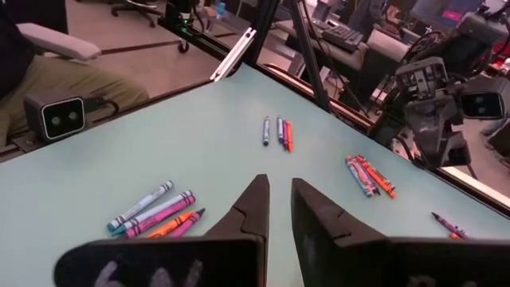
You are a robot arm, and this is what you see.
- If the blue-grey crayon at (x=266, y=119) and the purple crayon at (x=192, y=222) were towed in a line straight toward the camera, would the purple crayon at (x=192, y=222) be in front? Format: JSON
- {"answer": "yes"}
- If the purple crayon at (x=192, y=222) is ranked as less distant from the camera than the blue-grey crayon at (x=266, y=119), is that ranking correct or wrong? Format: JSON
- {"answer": "correct"}
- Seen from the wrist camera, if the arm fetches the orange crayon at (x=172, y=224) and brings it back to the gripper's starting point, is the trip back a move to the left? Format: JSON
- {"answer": "no"}
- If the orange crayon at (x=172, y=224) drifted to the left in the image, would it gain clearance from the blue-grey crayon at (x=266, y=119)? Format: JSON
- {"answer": "yes"}
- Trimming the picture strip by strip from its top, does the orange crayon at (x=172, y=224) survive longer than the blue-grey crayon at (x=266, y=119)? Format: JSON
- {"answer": "yes"}
